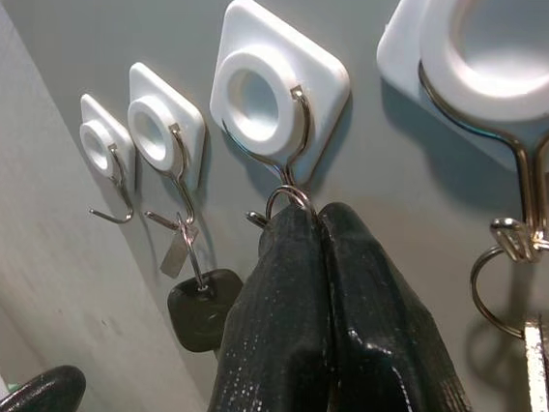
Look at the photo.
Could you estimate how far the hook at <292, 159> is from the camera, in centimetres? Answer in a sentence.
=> Looking through the camera, the hook at <292, 159> is about 11 centimetres away.
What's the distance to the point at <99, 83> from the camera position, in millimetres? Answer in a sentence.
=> The point at <99, 83> is at a depth of 176 millimetres.
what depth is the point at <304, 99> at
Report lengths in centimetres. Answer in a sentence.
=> Seen from the camera, the point at <304, 99> lies at a depth of 10 centimetres.
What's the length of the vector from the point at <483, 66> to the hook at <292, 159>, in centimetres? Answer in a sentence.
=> The segment joining the point at <483, 66> and the hook at <292, 159> has a length of 5 centimetres.
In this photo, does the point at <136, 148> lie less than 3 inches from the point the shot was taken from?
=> Nope
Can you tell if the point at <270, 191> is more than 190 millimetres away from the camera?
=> Nope
